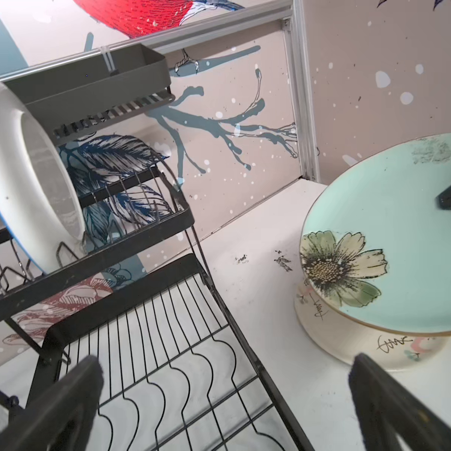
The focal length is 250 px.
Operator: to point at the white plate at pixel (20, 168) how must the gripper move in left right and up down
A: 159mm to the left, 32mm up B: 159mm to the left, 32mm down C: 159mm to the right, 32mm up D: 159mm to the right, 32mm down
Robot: A: 159mm to the left, 32mm up
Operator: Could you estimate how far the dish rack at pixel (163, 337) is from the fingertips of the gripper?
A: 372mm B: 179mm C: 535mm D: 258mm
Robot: A: 372mm
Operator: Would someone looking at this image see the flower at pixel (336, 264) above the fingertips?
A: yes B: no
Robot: A: yes
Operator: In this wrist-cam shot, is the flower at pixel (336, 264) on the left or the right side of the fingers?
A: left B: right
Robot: B: right
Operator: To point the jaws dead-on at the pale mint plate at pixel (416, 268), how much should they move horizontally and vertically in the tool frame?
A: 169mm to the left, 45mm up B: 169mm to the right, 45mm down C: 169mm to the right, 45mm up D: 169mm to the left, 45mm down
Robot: B: 169mm to the right, 45mm down
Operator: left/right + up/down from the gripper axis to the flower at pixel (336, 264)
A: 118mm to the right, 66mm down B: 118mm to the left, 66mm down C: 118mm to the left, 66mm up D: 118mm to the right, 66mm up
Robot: A: 118mm to the right, 66mm down
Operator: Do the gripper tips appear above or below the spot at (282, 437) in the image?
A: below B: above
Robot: B: above
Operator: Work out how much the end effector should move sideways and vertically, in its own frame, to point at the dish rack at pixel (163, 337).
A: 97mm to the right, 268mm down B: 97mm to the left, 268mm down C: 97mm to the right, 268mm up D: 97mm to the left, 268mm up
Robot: B: 97mm to the left, 268mm down
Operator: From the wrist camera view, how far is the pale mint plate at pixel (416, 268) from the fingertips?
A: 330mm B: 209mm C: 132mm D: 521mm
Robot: B: 209mm
